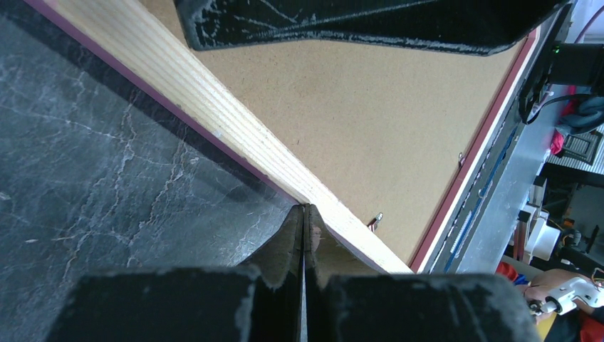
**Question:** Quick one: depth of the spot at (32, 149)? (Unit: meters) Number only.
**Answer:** 0.085

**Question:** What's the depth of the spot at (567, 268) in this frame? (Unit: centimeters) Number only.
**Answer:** 98.9

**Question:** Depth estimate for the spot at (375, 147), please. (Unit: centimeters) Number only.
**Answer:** 19.8

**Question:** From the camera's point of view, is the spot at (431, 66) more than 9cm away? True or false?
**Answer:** True

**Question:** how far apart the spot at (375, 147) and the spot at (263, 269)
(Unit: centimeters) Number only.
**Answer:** 14.0

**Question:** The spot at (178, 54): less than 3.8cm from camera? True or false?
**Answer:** False

